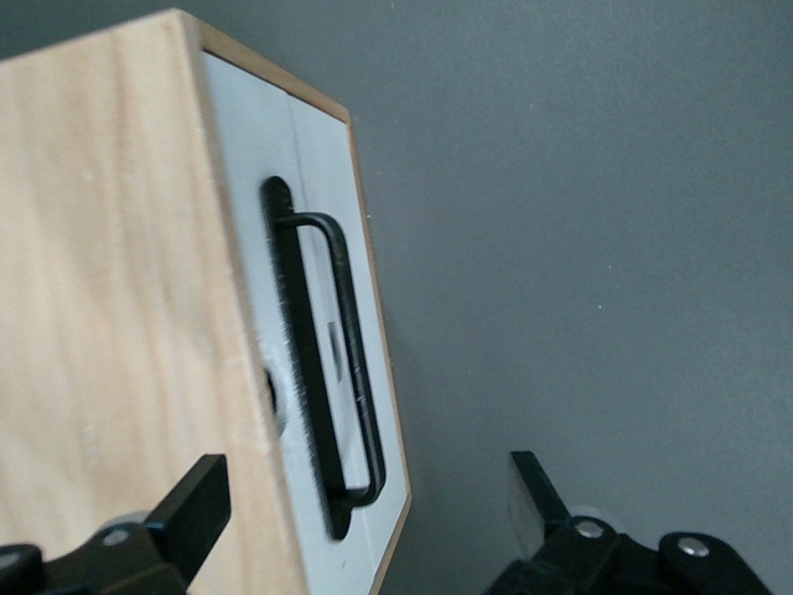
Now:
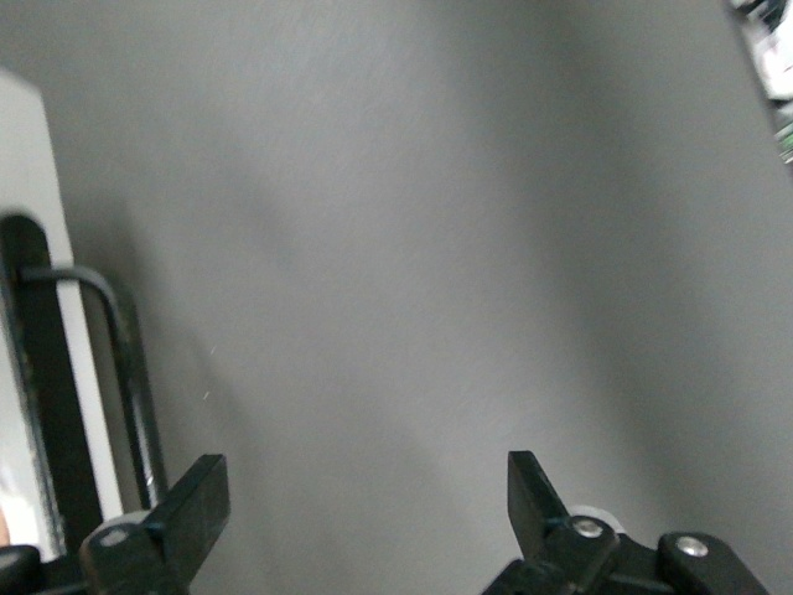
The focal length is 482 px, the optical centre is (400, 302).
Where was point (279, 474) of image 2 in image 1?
[657, 389]
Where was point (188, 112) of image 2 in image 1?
[601, 59]
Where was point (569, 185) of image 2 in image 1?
out of view
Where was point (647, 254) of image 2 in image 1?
out of view
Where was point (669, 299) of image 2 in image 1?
out of view
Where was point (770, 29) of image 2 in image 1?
out of view
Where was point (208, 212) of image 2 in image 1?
[612, 150]
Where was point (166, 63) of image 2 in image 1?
[585, 18]
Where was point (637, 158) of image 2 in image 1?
out of view
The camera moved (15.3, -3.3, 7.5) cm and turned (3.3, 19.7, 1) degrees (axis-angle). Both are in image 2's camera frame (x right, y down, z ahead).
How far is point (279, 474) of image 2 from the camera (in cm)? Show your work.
Match in image 1: (657, 389)
Lens distortion: small
With the camera's turn undone = (657, 389) rotated by (-3.3, -19.7, -1) degrees = (474, 404)
Parallax in x = 474 - 279 = 195 px
Pixels from centre = 474 - 400 = 74 px
Depth = (focal length × move right - pixels from centre × move ahead) / parallax = (482 × 15.3 - 74 × 7.5) / 195 = (7374.6 - 555) / 195 = 6819.6 / 195 = 35.0 cm
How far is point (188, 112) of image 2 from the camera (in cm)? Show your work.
Match in image 1: (601, 59)
Lens distortion: small
With the camera's turn undone = (601, 59) rotated by (-3.3, -19.7, -1) degrees = (419, 108)
Parallax in x = 419 - 188 = 231 px
Pixels from centre = 419 - 400 = 19 px
Depth = (focal length × move right - pixels from centre × move ahead) / parallax = (482 × 15.3 - 19 × 7.5) / 231 = (7374.6 - 142.5) / 231 = 7232.1 / 231 = 31.3 cm
